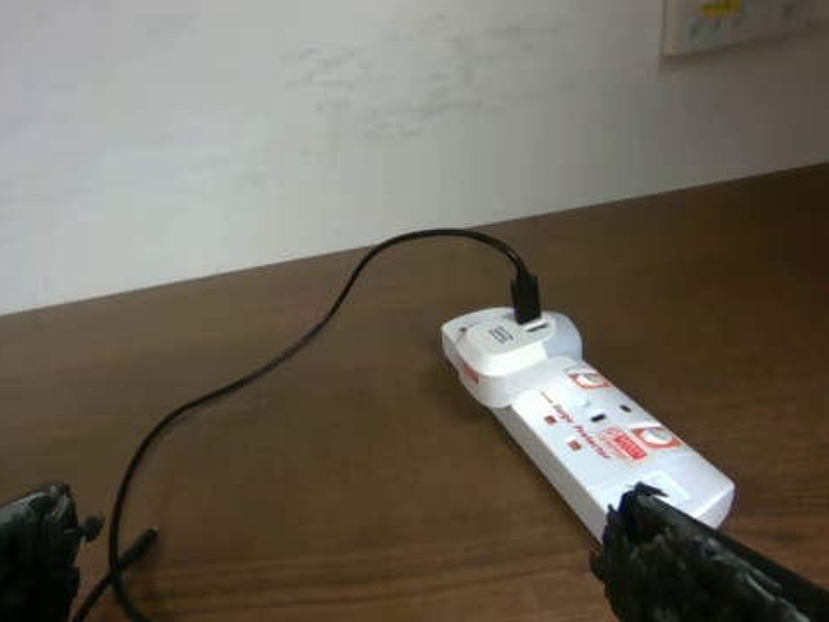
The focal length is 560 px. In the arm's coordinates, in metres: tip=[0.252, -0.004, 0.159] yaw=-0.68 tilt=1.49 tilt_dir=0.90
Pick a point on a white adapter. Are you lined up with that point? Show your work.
White adapter: at (601, 448)
Spot straight below the gripper: below the image
Gap right in the image ≈ 0.103 m
Gap up in the image ≈ 0.150 m
Image right, in the arm's axes = (cos(yaw), sin(yaw)) = (cos(-0.68), sin(-0.68)) = (0.778, -0.629)
Image up, in the arm's axes = (-sin(yaw), cos(yaw)) = (0.629, 0.778)
Move = gap right × image right + gap up × image up = 0.103 × (0.778, -0.629) + 0.150 × (0.629, 0.778) = (0.174, 0.052) m
Target = tip + move = (0.252, -0.004) + (0.174, 0.052) = (0.426, 0.048) m
Distance to move = √(0.174² + 0.052²) = 0.182 m
Lined up (within 0.02 m)? 0.182 ≥ 0.02, so no
